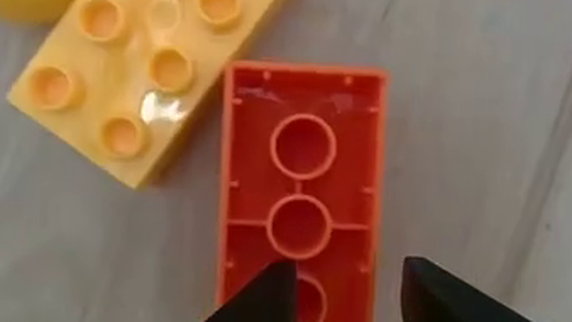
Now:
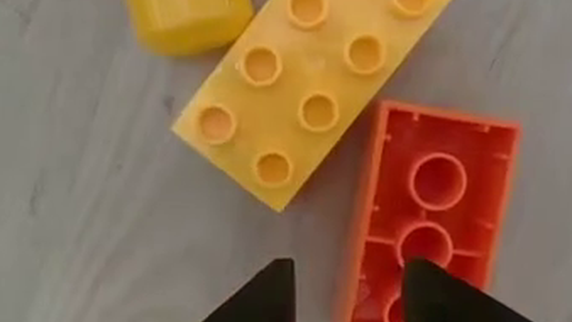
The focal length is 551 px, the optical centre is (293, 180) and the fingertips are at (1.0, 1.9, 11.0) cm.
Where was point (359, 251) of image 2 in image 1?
[222, 235]
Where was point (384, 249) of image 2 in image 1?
[250, 230]
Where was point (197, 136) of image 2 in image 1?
[31, 103]
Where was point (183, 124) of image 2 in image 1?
[17, 90]
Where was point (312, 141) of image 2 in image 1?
[163, 103]
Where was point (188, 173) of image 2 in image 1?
[48, 157]
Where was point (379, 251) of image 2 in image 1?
[245, 233]
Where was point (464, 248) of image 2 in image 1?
[345, 221]
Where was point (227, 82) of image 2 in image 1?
[64, 39]
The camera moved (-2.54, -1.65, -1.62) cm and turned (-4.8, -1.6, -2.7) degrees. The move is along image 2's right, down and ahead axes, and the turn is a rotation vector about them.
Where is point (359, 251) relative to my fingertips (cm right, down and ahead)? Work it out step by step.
Same point in image 1: (222, 235)
Lens distortion: small
Corrected for the turn = (222, 235) rotated by (4.8, 1.6, 2.7) degrees = (236, 186)
Parallax in x = 236 - 359 = -123 px
Pixels from centre = 236 - 293 = -57 px
Depth = (focal length * move right - pixels from centre * move ahead) / parallax = (551 * (-2.54) - (-57) * (-1.62)) / (-123) = (-1399.54 - 92.34) / (-123) = -1491.88 / (-123) = 12.1 cm
Right of the camera = (x - centre x) * depth / focal length = (359 - 293) * 12.1 / 551 = 1.4 cm
Down from the camera = (y - centre y) * depth / focal length = (251 - 180) * 12.1 / 551 = 1.6 cm
Offset = (right, down, depth) - fingertips = (1.4, 1.6, 12.1) - (1.0, 1.9, 11.0) = (0.4, -0.3, 1.1) cm
Between the fingers? maybe
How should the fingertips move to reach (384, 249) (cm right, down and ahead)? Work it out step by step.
Same point in image 1: (250, 230)
Lens distortion: small
Corrected for the turn = (250, 230) rotated by (4.8, 1.6, 2.7) degrees = (264, 182)
Parallax in x = 264 - 384 = -120 px
Pixels from centre = 264 - 293 = -29 px
Depth = (focal length * move right - pixels from centre * move ahead) / parallax = (551 * (-2.54) - (-29) * (-1.62)) / (-120) = (-1399.54 - 46.98) / (-120) = -1446.52 / (-120) = 12.1 cm
Right of the camera = (x - centre x) * depth / focal length = (384 - 293) * 12.1 / 551 = 2.0 cm
Down from the camera = (y - centre y) * depth / focal length = (249 - 180) * 12.1 / 551 = 1.5 cm
Offset = (right, down, depth) - fingertips = (2.0, 1.5, 12.1) - (1.0, 1.9, 11.0) = (1.0, -0.4, 1.1) cm
Between the fingers? maybe
